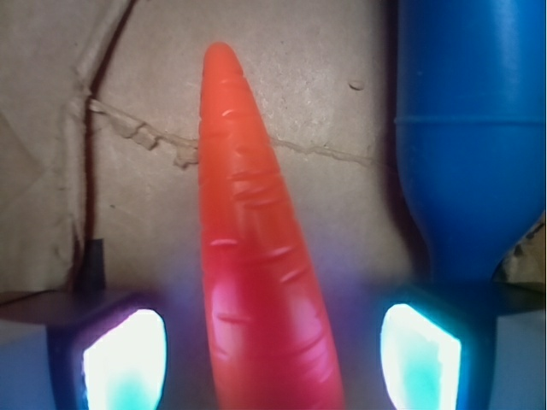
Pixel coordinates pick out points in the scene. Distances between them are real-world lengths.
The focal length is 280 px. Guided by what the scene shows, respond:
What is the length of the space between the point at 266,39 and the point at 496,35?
0.169ft

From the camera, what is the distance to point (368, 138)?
0.075m

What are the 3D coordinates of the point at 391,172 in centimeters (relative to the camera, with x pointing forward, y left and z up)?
(7.5, -3.6, 1.0)

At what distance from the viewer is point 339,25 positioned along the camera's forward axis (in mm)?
71

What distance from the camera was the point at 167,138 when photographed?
72mm

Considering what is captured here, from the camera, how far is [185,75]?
0.071 m

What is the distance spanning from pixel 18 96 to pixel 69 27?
0.022 m

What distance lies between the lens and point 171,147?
0.073m

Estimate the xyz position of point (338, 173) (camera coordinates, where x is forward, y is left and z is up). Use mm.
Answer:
(75, -21, 9)

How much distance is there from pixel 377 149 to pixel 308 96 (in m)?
0.023

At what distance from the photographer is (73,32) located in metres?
0.066

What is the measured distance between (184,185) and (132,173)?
1.4 centimetres

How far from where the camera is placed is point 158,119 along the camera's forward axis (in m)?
0.072

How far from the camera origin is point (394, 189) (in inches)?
2.98
